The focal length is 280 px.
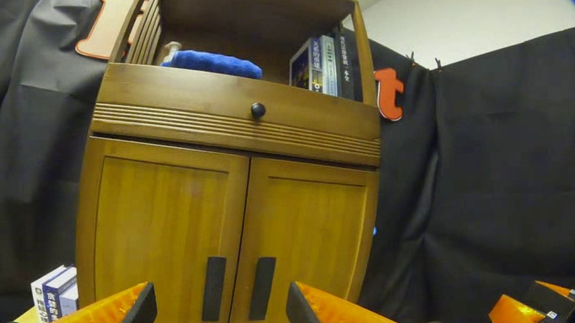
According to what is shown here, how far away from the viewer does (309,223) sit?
444 mm

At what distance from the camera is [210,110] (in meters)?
0.405

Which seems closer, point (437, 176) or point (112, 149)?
point (112, 149)

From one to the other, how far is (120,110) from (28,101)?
0.460 m

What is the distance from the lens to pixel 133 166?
35.4cm

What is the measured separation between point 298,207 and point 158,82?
32.9 centimetres

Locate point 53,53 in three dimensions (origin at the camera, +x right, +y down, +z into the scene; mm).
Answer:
(-685, -395, 525)

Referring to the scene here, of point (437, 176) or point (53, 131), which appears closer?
point (53, 131)

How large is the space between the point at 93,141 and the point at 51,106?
1.419ft

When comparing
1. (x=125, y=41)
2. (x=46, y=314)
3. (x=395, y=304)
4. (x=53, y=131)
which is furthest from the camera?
(x=395, y=304)

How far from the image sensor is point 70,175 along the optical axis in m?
0.595

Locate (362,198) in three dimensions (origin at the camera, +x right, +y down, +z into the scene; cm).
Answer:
(14.0, 7.5, 48.4)

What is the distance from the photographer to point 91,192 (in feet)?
1.055

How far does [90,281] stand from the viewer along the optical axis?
301 millimetres

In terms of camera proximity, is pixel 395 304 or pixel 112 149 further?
pixel 395 304

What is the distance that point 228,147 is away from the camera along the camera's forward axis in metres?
0.414

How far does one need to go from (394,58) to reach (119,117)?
3.994ft

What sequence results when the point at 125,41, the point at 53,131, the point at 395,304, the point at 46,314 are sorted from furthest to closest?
the point at 395,304, the point at 53,131, the point at 125,41, the point at 46,314

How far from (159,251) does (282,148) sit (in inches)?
10.68

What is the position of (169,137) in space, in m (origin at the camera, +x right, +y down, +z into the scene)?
(-0.175, -0.042, 0.374)

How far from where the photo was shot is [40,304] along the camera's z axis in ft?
0.836

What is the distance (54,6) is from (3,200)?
0.759 meters

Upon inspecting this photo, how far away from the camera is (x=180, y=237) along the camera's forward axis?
1.217 feet
